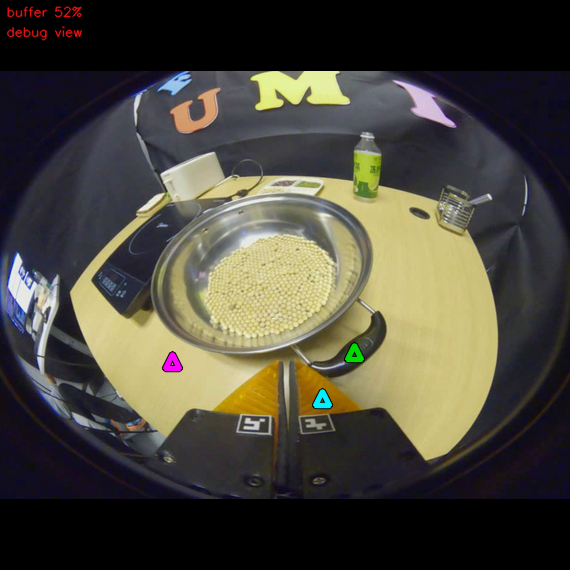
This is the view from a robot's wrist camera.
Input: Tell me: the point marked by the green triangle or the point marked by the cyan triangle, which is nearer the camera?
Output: Depth-wise, of the point marked by the green triangle and the point marked by the cyan triangle, the nearer is the point marked by the cyan triangle.
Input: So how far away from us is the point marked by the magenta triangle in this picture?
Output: The z-distance from the camera to the point marked by the magenta triangle is 0.211 meters.
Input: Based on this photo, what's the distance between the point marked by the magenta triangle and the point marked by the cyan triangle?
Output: The distance separating the point marked by the magenta triangle and the point marked by the cyan triangle is roughly 0.222 meters.
